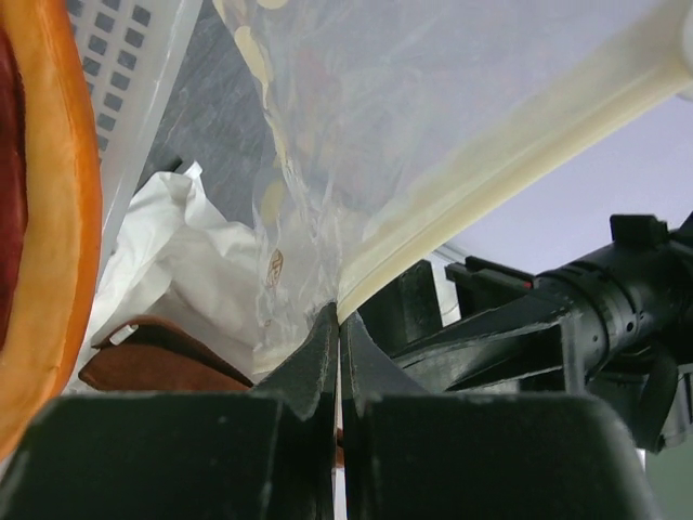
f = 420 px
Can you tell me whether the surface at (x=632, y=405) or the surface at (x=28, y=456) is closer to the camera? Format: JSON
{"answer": "surface at (x=28, y=456)"}
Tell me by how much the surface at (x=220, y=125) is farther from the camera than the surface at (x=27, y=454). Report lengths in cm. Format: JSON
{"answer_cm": 48.7}
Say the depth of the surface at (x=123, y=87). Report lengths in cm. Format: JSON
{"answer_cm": 20.1}
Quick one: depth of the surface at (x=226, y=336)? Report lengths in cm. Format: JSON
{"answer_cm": 59.7}
